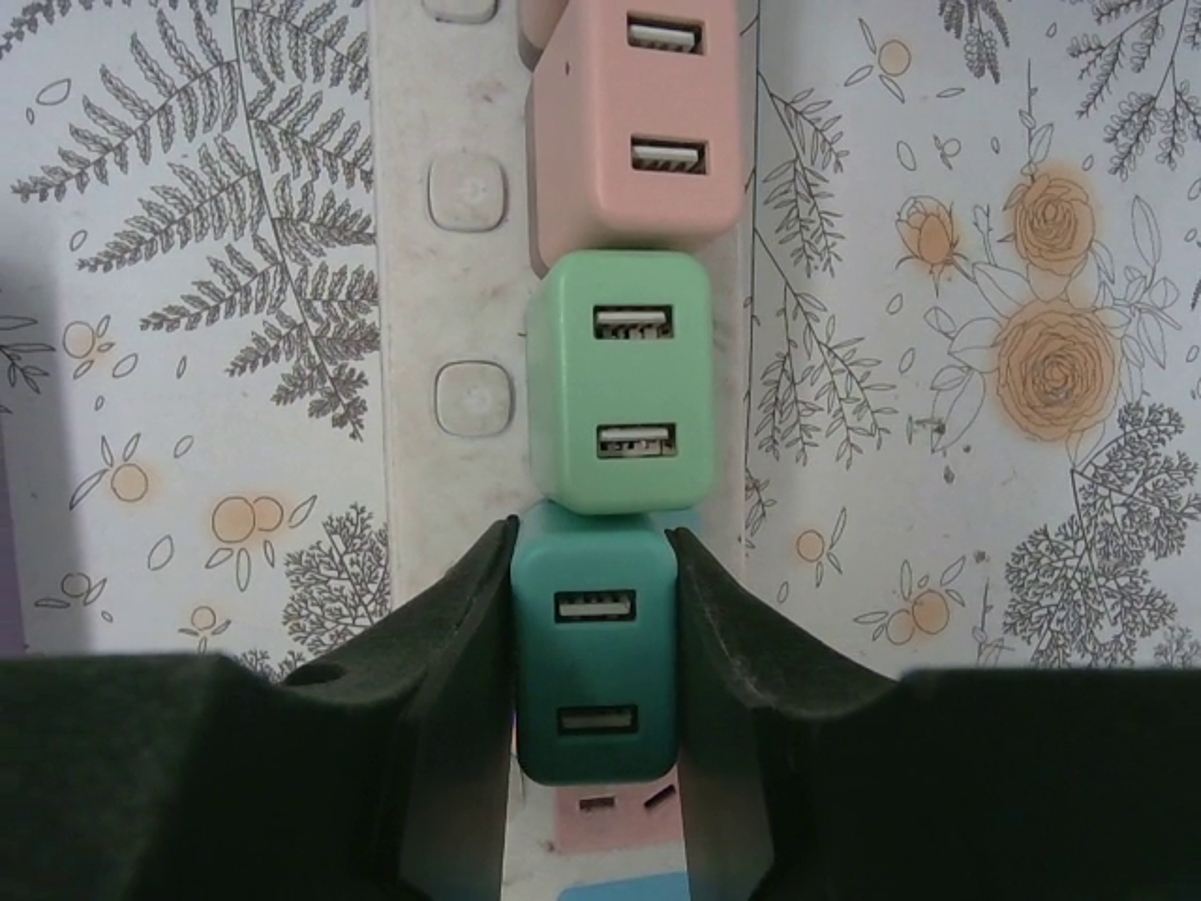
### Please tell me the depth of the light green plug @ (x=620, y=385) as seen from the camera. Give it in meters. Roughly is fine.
About 0.11m

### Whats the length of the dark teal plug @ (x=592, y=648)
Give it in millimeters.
About 41mm

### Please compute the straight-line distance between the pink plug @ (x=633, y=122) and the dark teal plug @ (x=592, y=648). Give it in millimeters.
About 78mm

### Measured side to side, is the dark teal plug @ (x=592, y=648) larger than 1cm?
Yep

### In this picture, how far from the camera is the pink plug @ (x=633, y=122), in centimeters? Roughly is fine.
About 11cm

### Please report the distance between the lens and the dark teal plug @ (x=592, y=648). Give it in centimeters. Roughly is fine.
About 11cm

